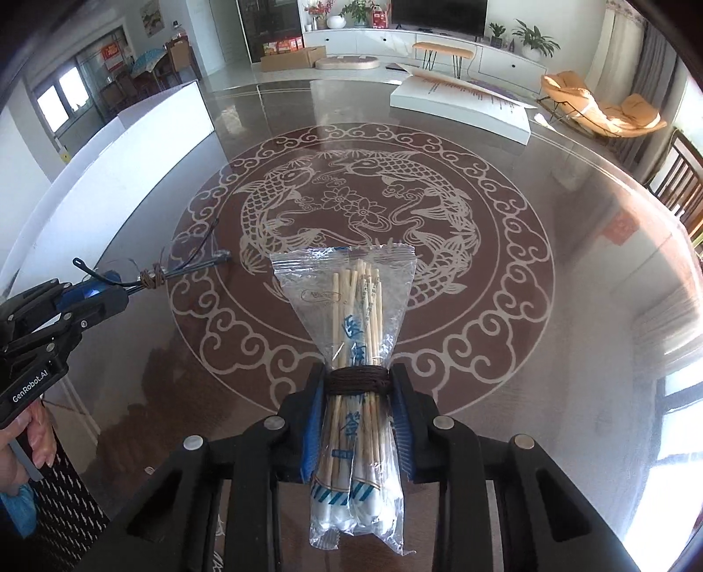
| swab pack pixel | (x=351, y=352) |
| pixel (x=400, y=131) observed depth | 28.1 cm. |
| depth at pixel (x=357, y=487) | 8.3 cm. |
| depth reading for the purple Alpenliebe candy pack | Can't see any purple Alpenliebe candy pack. |
